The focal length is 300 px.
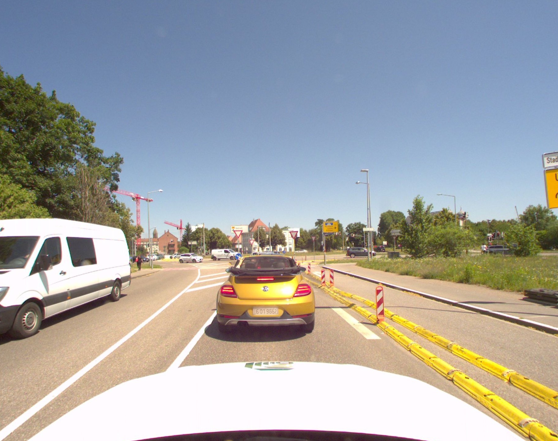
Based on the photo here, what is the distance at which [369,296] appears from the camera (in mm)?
9532

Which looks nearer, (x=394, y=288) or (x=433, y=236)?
(x=394, y=288)

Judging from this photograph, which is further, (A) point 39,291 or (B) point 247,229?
(B) point 247,229

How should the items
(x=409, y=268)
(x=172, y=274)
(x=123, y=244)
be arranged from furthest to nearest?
1. (x=172, y=274)
2. (x=409, y=268)
3. (x=123, y=244)

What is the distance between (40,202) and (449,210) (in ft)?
258

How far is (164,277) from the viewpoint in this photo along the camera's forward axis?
2029 centimetres

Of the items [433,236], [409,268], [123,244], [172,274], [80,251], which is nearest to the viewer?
[80,251]

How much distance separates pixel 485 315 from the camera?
22.0 feet

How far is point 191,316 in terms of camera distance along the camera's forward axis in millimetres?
6913

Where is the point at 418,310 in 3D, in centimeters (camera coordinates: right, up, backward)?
(340, -218, -729)

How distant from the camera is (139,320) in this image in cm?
665

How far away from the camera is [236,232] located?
85.9 ft

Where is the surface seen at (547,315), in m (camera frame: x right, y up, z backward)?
(5.48, -1.93, -6.22)

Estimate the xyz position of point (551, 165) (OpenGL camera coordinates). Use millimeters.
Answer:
(6185, 1202, -7248)

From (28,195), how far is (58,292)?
13.7m

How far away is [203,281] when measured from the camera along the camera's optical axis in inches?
622

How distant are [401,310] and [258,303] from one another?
4314 mm

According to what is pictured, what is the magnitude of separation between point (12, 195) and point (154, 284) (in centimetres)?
920

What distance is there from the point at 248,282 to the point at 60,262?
4678 mm

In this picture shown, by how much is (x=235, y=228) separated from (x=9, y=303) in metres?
25.0

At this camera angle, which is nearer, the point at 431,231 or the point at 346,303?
the point at 346,303

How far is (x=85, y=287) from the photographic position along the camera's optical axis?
7.76 meters

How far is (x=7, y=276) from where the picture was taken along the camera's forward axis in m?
5.67
